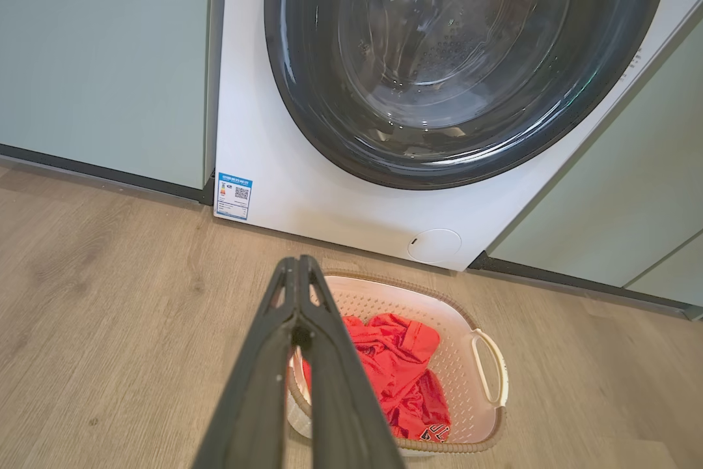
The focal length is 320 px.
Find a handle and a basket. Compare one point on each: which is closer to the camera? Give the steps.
Handle: at (480, 334), depth ~ 47.9 cm
Basket: at (370, 295), depth ~ 54.0 cm
Compare the depths: 47.9 < 54.0
Closer to the camera: handle
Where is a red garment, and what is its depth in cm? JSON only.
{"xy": [396, 342], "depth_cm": 53.0}
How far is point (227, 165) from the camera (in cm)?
61.1
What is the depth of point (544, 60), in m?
0.429
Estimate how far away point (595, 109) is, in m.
0.476
